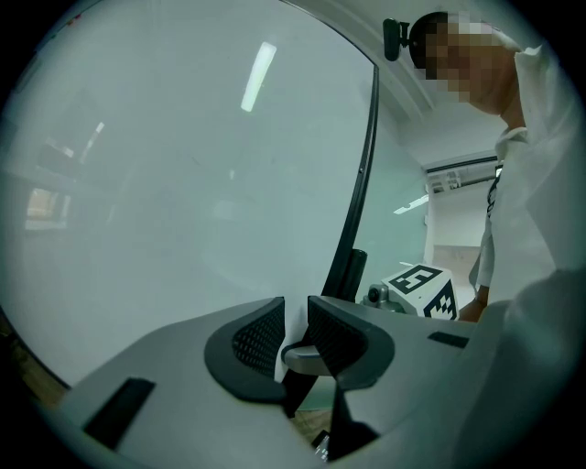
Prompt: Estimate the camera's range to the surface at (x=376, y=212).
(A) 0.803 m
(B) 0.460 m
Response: A

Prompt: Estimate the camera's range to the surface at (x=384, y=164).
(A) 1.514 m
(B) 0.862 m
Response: B

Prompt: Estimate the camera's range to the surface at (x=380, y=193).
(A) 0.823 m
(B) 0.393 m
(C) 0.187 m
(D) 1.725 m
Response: A

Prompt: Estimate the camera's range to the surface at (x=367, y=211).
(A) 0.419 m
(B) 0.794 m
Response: B

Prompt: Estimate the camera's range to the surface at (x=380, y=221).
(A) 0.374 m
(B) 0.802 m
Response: B

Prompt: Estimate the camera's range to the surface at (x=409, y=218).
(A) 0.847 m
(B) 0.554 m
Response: A

